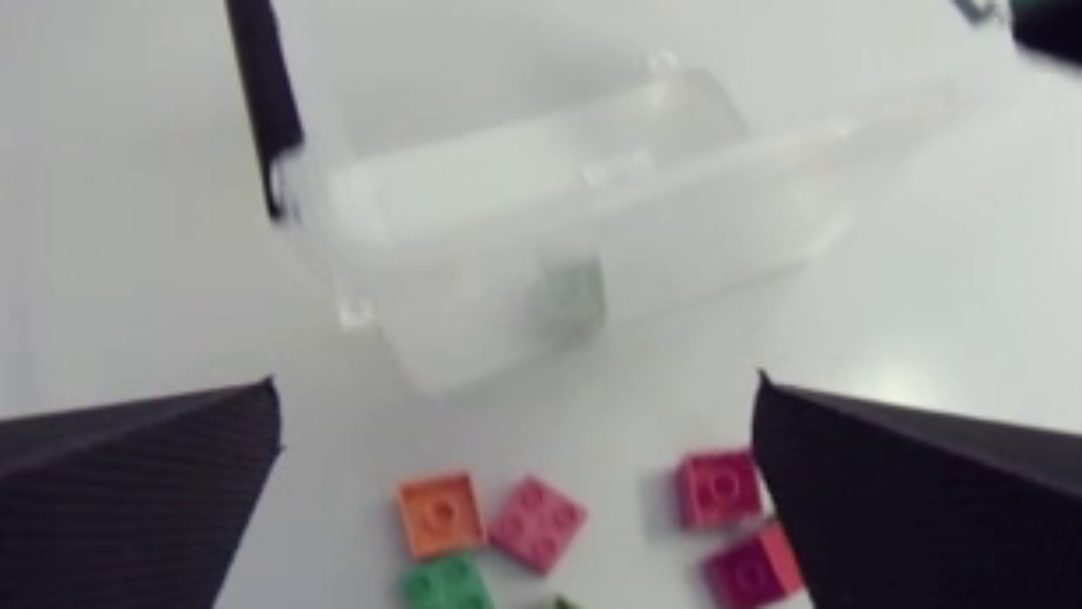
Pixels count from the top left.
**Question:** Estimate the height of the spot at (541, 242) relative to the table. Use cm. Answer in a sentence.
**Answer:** Its height is 17.2 cm.

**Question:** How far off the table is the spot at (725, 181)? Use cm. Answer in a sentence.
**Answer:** Its height is 17.2 cm.

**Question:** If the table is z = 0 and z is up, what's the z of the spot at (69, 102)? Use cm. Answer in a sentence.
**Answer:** Its height is 0.0 cm.

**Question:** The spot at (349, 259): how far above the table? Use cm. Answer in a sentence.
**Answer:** It's 17.6 cm up.

